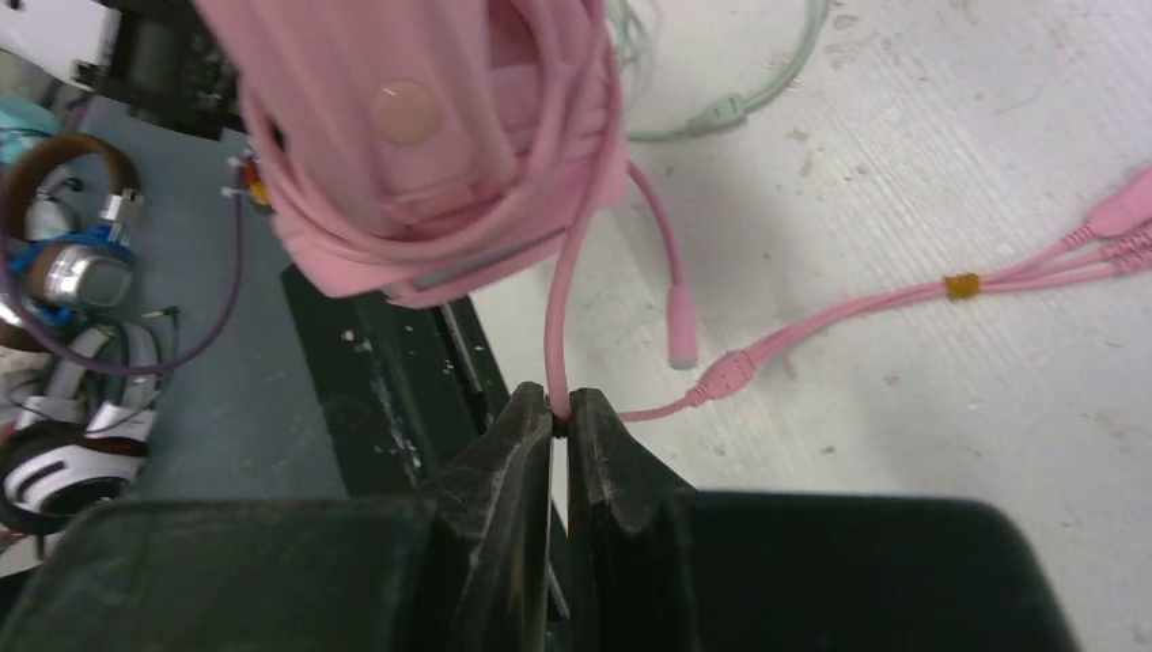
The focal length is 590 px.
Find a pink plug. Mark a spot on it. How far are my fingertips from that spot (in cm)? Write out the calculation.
Where the fingertips would meet: pixel (559, 397), depth ≈ 14.9 cm
Pink plug: pixel (682, 306), depth ≈ 30.1 cm
Forward = object depth - fingertip depth = 30.1 - 14.9 = 15.2 cm
Right of the fingertips ≈ 5.9 cm
Down from the fingertips ≈ -2.8 cm
Total distance = √(forward² + right² + down²) = √(15.2² + 5.9² + (-2.8)²) = 16.5 cm
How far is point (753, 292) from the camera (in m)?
0.296
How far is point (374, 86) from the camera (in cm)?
9.9
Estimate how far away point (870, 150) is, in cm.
27.1
